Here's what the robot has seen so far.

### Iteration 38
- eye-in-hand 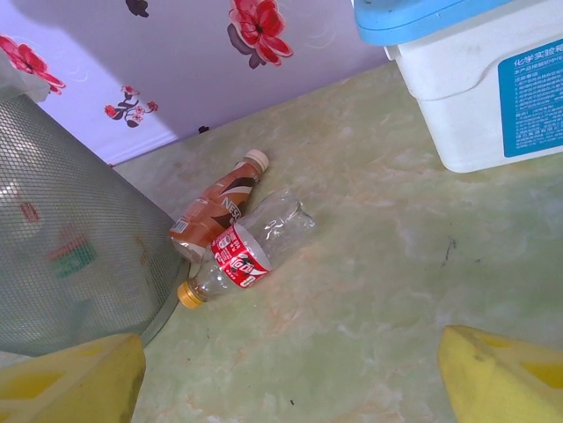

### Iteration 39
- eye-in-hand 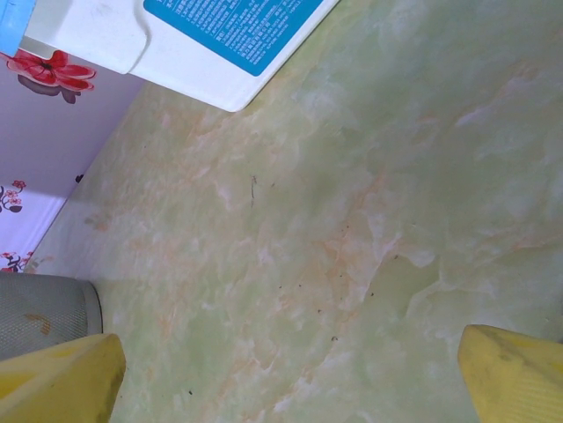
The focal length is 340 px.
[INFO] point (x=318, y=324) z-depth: 21.5 cm
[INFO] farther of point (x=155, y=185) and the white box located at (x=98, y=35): point (x=155, y=185)
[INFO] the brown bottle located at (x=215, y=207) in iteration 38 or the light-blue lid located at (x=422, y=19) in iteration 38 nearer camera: the light-blue lid
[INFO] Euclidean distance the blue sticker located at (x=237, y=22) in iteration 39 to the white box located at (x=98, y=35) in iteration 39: 9.0 cm
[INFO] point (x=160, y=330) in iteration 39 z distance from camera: 33.9 cm
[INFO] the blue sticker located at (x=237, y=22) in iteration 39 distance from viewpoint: 23.5 cm
